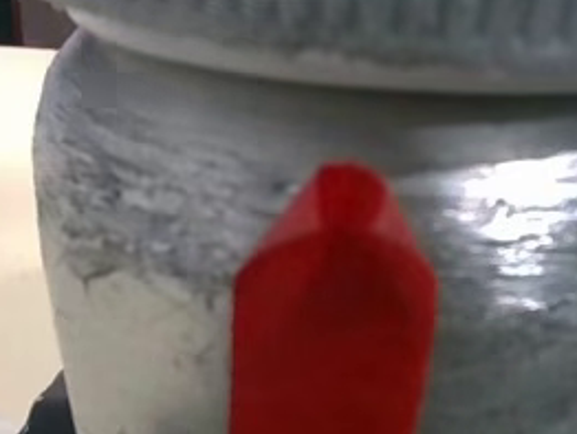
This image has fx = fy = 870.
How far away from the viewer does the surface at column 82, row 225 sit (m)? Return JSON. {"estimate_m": 0.057}
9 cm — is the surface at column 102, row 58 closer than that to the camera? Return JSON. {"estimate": true}
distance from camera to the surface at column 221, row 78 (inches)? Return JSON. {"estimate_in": 2.2}
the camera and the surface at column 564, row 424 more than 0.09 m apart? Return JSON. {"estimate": false}
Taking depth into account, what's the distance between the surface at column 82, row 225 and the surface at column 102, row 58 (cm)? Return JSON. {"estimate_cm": 1.1}
